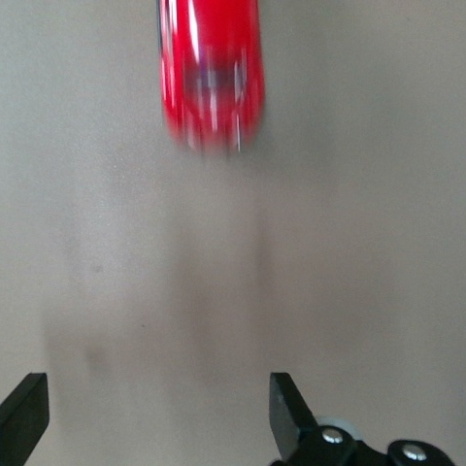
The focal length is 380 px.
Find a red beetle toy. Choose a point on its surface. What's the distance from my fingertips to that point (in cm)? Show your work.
Where the fingertips would meet: pixel (160, 379), depth: about 16.4 cm
Red beetle toy: pixel (210, 38), depth: about 14.5 cm
Ahead = object depth - fingertip depth = 14.5 - 16.4 = -1.9 cm
Right of the fingertips: about 2.1 cm
Down from the fingertips: about -14.0 cm
Straight-line distance = sqrt(ahead^2 + right^2 + down^2) = sqrt((-1.9)^2 + 2.1^2 + (-14.0)^2) = 14.3 cm
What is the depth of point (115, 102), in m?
0.181
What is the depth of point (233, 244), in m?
0.186
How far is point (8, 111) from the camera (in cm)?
18.2
